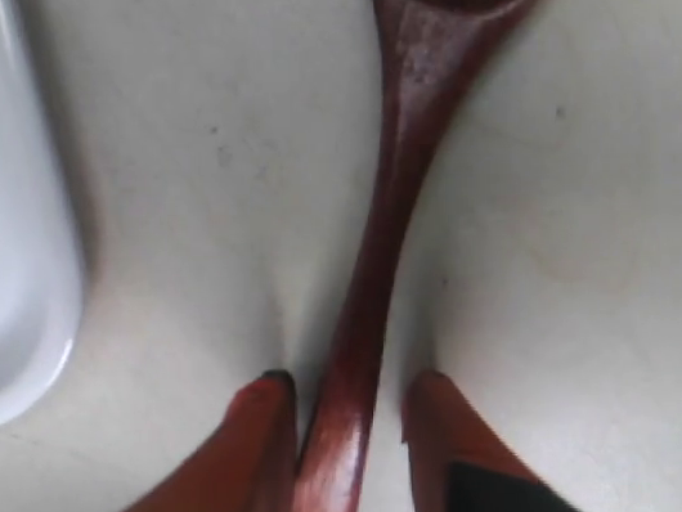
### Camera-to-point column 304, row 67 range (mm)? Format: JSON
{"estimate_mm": 120}

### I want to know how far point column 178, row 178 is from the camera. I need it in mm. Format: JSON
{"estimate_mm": 127}

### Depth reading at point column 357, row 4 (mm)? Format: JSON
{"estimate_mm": 117}

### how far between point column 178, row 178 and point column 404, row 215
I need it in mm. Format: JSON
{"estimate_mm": 46}

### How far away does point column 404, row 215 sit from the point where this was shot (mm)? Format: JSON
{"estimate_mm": 120}

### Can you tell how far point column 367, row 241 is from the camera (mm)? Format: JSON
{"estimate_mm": 121}

